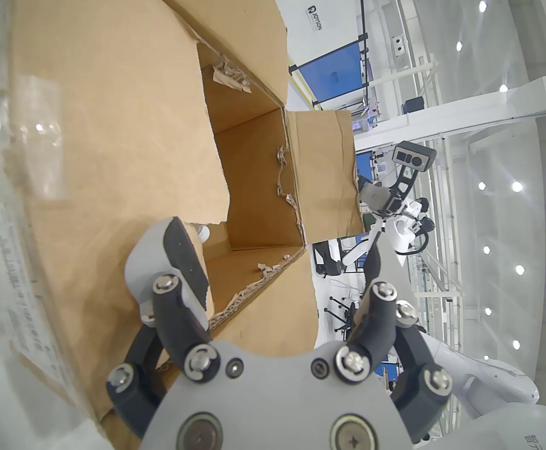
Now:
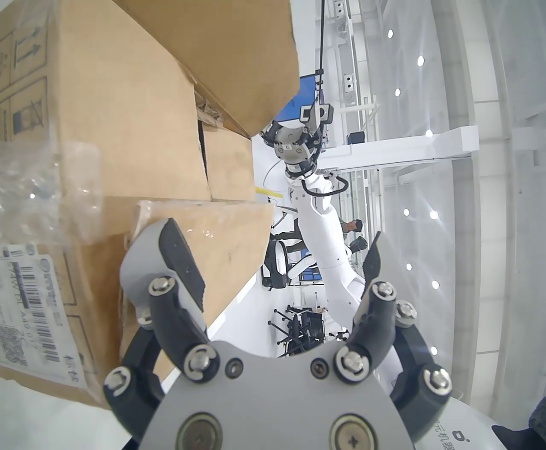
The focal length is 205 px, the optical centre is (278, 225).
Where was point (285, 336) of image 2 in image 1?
[342, 323]
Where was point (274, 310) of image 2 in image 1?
[330, 297]
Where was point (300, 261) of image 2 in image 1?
[355, 247]
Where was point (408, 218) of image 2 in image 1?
[485, 193]
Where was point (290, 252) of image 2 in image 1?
[343, 238]
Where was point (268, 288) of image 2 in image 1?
[323, 275]
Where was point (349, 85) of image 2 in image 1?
[400, 47]
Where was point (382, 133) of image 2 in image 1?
[445, 95]
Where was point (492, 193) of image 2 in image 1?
out of view
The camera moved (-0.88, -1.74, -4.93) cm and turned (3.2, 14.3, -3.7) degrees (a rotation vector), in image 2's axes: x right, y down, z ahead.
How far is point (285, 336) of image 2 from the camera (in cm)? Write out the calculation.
Match in image 1: (342, 323)
Lens distortion: small
Corrected for the turn = (342, 323) rotated by (-3.2, -14.3, 3.7) degrees = (283, 335)
Disparity in x = 283 - 285 = -2 px, too small to triangulate
Estimated depth: about 349.5 cm
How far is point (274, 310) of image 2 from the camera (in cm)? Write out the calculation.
Match in image 1: (330, 297)
Lens distortion: small
Corrected for the turn = (330, 297) rotated by (-3.2, -14.3, 3.7) degrees = (273, 309)
Disparity in x = 273 - 274 = -1 px, too small to triangulate
Estimated depth: about 340.5 cm
